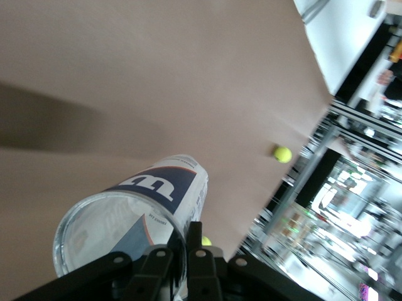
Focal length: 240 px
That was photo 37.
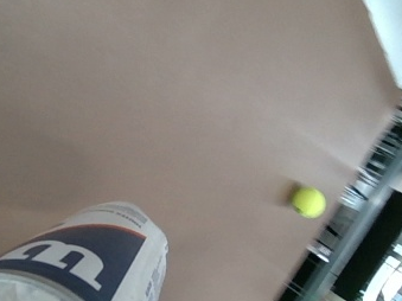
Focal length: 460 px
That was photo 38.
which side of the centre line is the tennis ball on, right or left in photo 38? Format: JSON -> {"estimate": "right"}
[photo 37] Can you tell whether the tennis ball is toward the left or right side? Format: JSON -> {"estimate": "right"}
